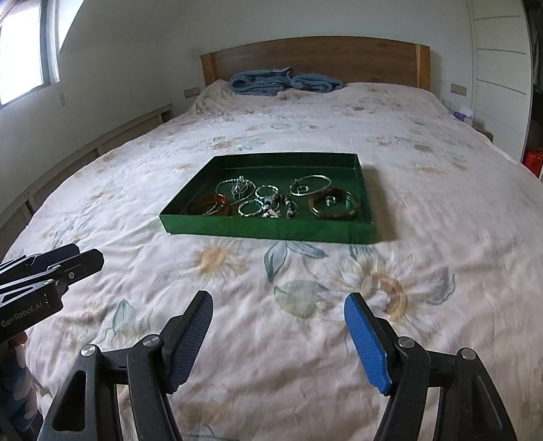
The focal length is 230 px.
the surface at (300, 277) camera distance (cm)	24
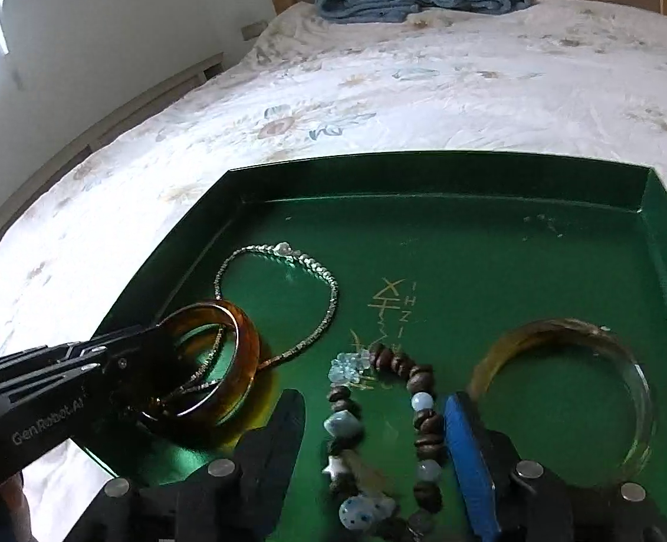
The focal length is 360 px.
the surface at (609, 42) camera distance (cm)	59
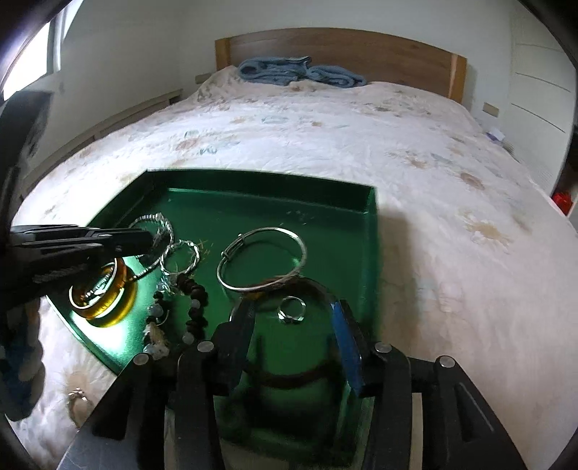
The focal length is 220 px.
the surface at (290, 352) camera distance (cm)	13
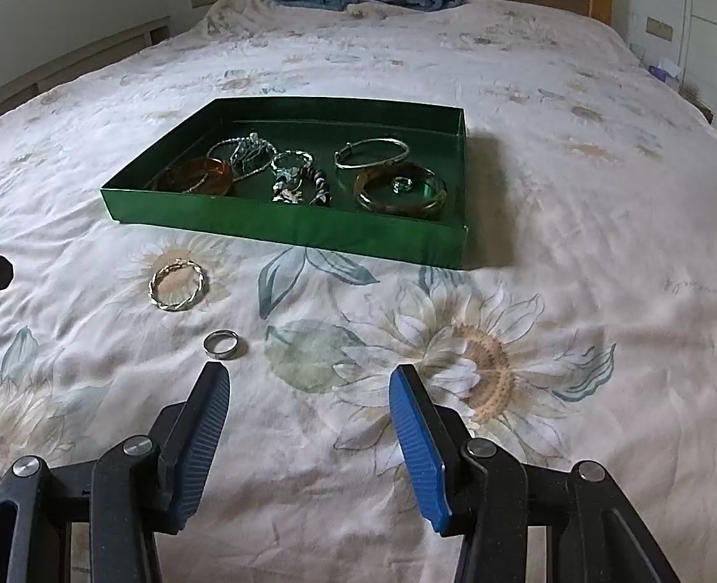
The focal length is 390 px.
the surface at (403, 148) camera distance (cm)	35
